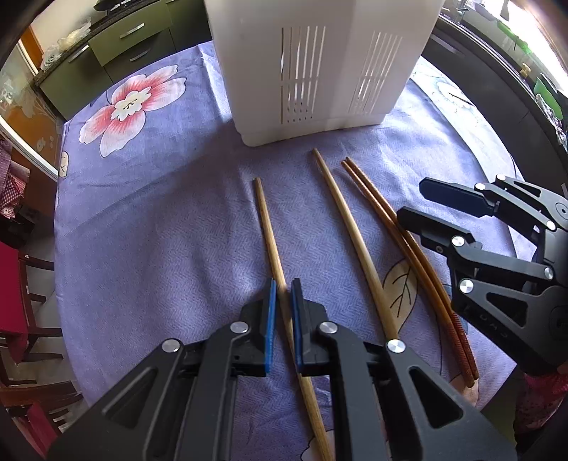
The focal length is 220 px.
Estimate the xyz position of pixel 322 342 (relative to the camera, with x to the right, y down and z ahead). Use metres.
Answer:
(0.015, 0.041, 0.074)

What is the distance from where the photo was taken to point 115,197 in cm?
15.0

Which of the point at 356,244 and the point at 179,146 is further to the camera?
the point at 179,146

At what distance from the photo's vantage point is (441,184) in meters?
0.120

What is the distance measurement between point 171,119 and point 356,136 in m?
0.177

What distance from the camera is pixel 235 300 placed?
0.421 feet

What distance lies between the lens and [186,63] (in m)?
0.212

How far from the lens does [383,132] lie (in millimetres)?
169

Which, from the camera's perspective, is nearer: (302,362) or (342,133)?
(302,362)

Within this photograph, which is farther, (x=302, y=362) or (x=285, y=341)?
(x=285, y=341)

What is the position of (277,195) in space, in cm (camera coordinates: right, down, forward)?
(-0.3, -2.6, 14.9)

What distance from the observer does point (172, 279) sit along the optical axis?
0.131m

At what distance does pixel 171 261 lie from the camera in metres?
0.135

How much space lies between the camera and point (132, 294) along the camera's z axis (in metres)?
0.127

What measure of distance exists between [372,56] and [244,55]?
79 millimetres

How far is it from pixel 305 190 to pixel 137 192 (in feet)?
0.450

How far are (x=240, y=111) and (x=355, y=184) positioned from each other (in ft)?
0.313

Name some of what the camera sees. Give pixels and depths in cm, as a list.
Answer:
- pale chopstick [268,234]: 13.8 cm
- white holder [316,64]: 9.7 cm
